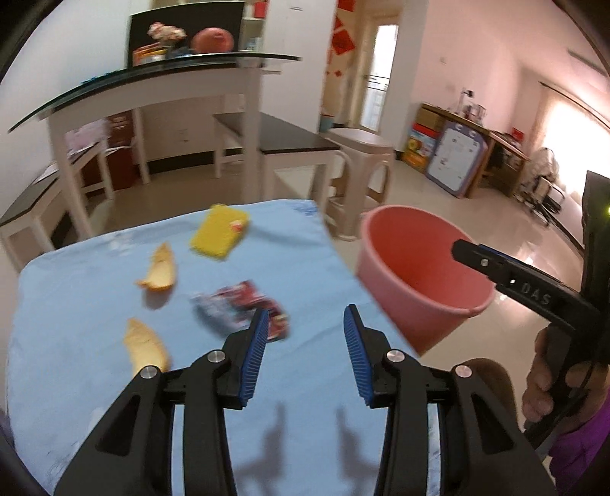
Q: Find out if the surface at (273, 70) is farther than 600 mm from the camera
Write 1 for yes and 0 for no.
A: 1
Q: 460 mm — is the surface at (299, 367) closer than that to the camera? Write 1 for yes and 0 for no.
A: 1
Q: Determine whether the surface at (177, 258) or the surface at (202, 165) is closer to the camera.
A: surface at (177, 258)
